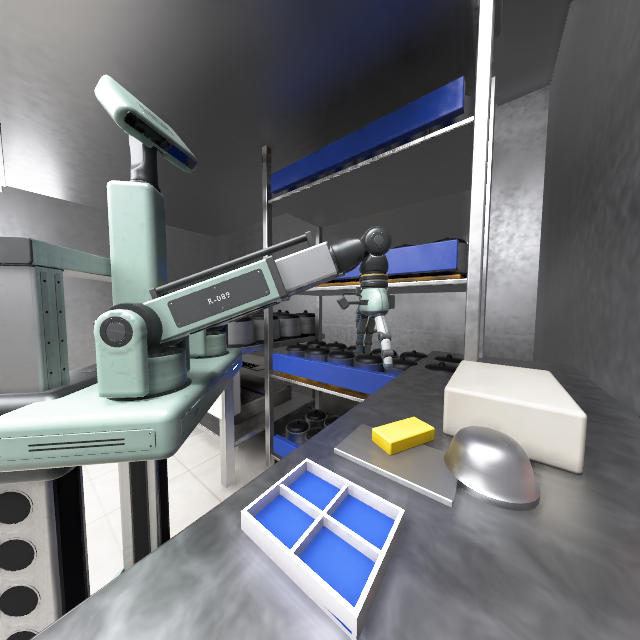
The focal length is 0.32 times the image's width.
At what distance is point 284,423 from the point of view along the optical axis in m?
2.37

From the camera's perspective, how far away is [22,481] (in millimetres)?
422

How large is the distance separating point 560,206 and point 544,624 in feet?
8.09

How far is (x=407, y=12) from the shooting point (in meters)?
0.86

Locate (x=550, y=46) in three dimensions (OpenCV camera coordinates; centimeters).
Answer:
(203.5, -241.4, 203.1)

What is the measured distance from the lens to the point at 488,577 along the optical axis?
264 millimetres

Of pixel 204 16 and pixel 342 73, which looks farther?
pixel 342 73

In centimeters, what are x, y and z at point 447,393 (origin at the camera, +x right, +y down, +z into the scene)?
(30.1, 17.3, 54.3)

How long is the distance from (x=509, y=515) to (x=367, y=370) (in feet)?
2.86

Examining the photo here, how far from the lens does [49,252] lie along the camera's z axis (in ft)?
1.48

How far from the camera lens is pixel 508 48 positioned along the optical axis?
2.05m

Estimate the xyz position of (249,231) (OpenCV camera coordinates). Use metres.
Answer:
(-1.686, -2.116, 5.501)

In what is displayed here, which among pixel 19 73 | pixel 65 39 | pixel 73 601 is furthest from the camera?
pixel 19 73

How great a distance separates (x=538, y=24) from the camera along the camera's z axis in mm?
1873

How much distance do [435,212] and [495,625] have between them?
11.865 ft

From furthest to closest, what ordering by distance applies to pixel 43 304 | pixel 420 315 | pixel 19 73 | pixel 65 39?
pixel 420 315
pixel 19 73
pixel 65 39
pixel 43 304

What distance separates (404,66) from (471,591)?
1671mm

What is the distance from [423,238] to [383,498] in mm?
3421

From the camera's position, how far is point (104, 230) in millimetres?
4131

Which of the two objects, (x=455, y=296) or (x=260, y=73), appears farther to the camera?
(x=455, y=296)

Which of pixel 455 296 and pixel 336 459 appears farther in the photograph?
pixel 455 296

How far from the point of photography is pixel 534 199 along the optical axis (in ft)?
8.19

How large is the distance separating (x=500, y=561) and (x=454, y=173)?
5.002ft
